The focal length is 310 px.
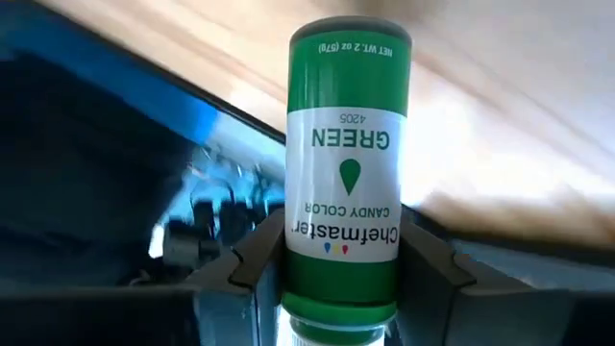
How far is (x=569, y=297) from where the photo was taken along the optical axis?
3.8 centimetres

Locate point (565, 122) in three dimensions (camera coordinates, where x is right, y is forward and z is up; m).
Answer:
(0.082, 0.098, 0.015)

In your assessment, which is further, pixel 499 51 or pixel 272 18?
pixel 272 18

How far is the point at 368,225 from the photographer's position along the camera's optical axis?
75mm

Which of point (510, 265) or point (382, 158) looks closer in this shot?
point (382, 158)

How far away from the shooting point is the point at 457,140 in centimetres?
14.1

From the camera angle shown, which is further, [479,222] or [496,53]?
[479,222]

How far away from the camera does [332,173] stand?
0.244ft

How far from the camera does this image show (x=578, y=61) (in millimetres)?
76

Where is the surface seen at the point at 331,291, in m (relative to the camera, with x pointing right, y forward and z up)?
(0.006, 0.075, -0.029)

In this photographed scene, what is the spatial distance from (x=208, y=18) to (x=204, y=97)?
0.135 m

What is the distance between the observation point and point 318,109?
7.6 centimetres

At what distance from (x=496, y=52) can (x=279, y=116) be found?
0.163 metres

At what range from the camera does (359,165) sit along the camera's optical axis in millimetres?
74

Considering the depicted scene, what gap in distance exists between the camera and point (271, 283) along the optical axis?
2.98 inches

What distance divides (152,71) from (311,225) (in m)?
0.256

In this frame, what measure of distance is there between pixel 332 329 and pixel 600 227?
161 mm

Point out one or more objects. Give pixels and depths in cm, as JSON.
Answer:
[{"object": "small green bottle", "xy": [348, 164], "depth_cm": 7.4}]
